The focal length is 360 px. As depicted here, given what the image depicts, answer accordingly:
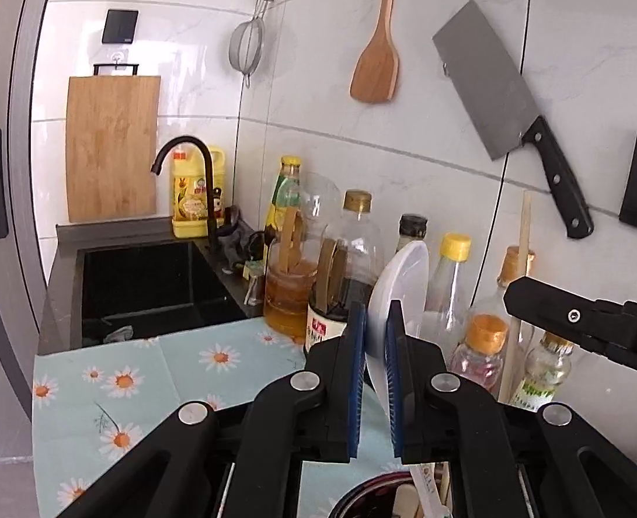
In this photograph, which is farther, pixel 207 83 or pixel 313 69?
pixel 207 83

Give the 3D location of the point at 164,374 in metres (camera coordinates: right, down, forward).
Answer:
(-0.225, 0.167, 0.467)

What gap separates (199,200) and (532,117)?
81.4cm

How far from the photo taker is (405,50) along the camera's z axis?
16.90 inches

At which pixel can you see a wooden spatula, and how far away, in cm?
[376, 66], 46.8 cm

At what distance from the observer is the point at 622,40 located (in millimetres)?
197

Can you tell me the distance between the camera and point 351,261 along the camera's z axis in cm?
46.8

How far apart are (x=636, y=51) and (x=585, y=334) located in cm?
29.9

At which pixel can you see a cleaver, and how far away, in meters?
(498,107), 0.322 meters

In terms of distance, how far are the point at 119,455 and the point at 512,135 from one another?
0.561m

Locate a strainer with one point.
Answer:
(247, 45)

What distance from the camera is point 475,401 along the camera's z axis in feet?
0.235

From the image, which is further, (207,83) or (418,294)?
(207,83)

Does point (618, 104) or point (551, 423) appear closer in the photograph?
point (551, 423)

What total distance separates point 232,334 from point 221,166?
0.520 meters

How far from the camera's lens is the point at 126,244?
0.845 metres

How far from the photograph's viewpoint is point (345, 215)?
0.465 metres

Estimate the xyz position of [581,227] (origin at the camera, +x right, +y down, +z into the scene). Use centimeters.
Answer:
(24.2, -2.4, 26.9)

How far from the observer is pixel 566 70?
0.842 ft

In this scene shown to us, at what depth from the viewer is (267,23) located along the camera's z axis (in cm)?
77.3

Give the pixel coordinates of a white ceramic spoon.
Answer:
(399,288)

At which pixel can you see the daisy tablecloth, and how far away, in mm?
(142, 393), 426 mm

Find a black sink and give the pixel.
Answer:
(148, 288)
